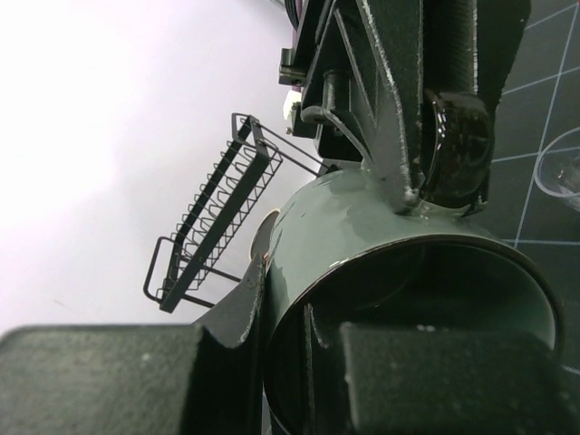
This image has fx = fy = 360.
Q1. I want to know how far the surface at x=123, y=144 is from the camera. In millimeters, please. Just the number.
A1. 696

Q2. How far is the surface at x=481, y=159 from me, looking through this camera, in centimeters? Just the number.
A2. 9.1

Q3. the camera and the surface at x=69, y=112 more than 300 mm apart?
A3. yes

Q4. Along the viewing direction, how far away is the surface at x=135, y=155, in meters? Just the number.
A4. 0.704

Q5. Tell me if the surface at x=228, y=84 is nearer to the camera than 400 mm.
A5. no

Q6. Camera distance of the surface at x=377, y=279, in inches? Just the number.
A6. 5.6

